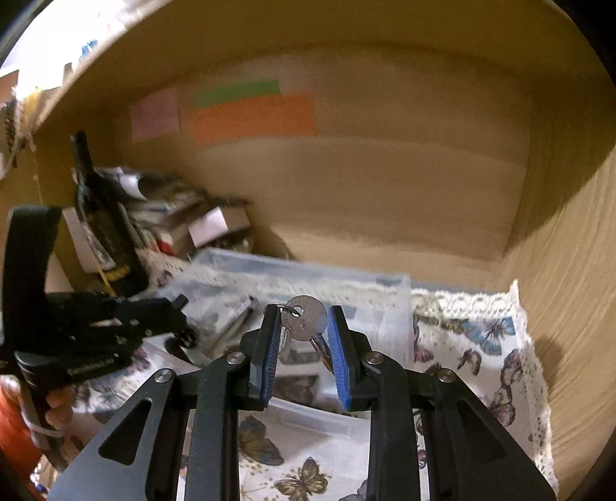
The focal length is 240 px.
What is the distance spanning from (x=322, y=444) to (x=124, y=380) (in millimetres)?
236

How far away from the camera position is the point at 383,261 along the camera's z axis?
365 mm

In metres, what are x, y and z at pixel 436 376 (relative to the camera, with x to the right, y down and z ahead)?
(0.046, 0.041, 0.064)

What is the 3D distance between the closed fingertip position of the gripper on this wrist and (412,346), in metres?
0.097

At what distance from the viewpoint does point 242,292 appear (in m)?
0.335

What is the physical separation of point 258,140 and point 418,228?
26.6 cm

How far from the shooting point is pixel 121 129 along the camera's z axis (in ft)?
1.161

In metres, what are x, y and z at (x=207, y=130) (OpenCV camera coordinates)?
(-0.152, -0.201, 0.323)

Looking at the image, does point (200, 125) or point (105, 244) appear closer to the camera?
point (105, 244)

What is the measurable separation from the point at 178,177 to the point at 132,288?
219 millimetres

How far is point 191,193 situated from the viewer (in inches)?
14.26

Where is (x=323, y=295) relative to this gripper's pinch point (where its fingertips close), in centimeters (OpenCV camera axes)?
(2.8, 1.6, 18.9)

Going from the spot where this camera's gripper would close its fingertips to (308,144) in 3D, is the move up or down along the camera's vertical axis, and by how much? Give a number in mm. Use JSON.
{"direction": "up", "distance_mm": 188}

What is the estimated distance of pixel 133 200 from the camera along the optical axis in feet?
1.019

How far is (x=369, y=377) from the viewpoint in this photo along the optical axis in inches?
2.79

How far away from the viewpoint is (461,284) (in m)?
0.337

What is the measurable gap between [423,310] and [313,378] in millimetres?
169

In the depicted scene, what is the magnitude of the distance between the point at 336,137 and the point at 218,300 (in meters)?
0.277

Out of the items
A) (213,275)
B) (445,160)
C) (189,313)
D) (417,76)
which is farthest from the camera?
(213,275)

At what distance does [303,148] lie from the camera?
1.003ft

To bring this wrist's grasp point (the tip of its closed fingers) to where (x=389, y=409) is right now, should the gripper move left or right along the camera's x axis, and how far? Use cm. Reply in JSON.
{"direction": "right", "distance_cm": 2.2}

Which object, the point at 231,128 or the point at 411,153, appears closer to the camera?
the point at 411,153

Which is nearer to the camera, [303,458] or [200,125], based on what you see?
[303,458]

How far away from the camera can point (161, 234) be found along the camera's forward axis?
1.058 feet

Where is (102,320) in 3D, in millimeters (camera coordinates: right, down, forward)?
(-172, 55, 145)

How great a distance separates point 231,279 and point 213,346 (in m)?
0.112

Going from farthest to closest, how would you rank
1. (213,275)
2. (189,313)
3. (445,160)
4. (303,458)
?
1. (213,275)
2. (189,313)
3. (445,160)
4. (303,458)
